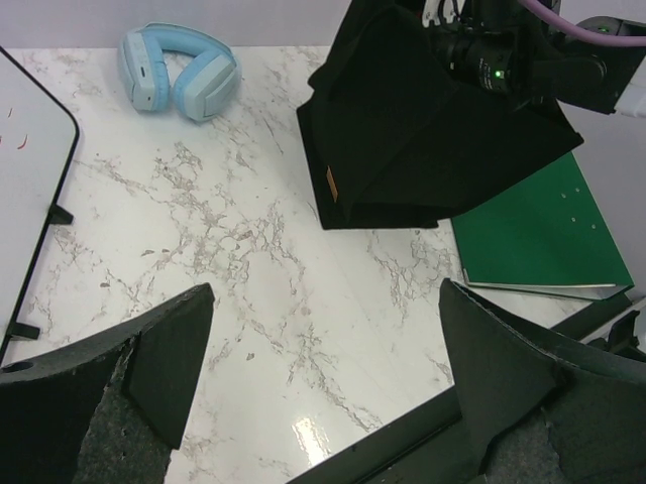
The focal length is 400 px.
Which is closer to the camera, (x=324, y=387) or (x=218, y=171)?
(x=324, y=387)

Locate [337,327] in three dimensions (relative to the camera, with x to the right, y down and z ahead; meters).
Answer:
(0.012, 0.111, 0.527)

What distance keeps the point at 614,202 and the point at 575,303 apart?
24.5cm

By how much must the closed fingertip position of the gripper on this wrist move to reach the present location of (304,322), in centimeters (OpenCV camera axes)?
(-3.0, 8.4, 36.6)

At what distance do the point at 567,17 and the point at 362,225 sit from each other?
0.60m

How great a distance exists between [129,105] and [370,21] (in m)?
0.39

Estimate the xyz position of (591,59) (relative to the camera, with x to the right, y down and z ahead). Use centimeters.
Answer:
(21.3, -14.9, 31.6)

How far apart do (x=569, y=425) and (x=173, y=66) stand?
2.499 feet

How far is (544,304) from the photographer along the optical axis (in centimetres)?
66.5

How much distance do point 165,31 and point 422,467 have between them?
0.76 metres

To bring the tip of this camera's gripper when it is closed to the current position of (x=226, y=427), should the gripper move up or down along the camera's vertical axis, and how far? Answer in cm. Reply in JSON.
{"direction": "down", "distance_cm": 18.1}

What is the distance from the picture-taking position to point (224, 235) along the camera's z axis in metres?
0.54

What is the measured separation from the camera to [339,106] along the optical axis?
537mm

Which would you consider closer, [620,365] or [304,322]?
[620,365]

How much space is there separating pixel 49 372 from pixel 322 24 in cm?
87.0

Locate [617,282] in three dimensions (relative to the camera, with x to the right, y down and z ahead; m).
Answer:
(0.472, 0.064, 0.639)

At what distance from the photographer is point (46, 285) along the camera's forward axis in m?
0.44

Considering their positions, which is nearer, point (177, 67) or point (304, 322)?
point (304, 322)

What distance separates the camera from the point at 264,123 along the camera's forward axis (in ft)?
2.21

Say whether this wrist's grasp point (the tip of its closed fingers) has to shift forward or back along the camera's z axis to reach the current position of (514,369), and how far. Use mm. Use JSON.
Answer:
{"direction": "back", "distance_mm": 60}

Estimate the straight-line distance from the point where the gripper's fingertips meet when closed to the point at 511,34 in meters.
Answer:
0.34

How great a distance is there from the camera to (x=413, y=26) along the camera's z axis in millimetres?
405

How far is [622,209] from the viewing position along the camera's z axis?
76.8cm

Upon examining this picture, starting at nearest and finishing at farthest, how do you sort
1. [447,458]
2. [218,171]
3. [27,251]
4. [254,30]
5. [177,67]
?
[27,251] < [447,458] < [218,171] < [177,67] < [254,30]

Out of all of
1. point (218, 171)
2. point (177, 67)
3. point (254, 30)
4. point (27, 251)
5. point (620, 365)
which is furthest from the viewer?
point (254, 30)

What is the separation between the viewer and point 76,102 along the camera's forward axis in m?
0.58

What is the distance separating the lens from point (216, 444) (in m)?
0.42
